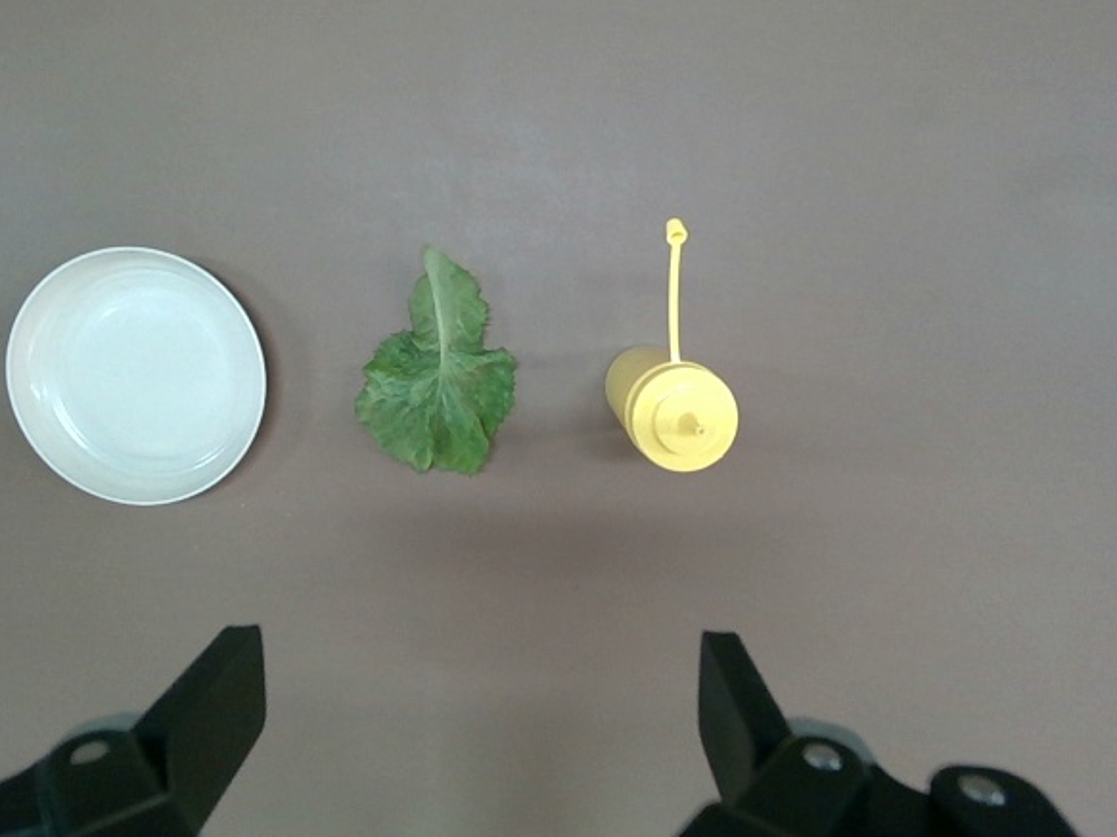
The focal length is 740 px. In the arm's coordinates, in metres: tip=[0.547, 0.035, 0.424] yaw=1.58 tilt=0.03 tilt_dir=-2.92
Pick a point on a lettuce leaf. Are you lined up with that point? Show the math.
Lettuce leaf: at (437, 397)
Where the gripper would land: (521, 407)
Offset right in the image ≈ -0.065 m
Offset up in the image ≈ 0.011 m
Image right, in the arm's axes = (cos(yaw), sin(yaw)) = (cos(1.58), sin(1.58)) = (-0.009, 1.000)
Image up, in the arm's axes = (-sin(yaw), cos(yaw)) = (-1.000, -0.009)
Move = offset right * image right + offset up * image up = -0.065 * (-0.009, 1.000) + 0.011 * (-1.000, -0.009) = (-0.010, -0.065) m
New position = tip + move = (0.547, 0.035) + (-0.010, -0.065) = (0.537, -0.030) m
Length of the move = sqrt((-0.010)^2 + (-0.065)^2) = 0.066 m
Lined up (within 0.02 m)? 0.066 >= 0.02, so no
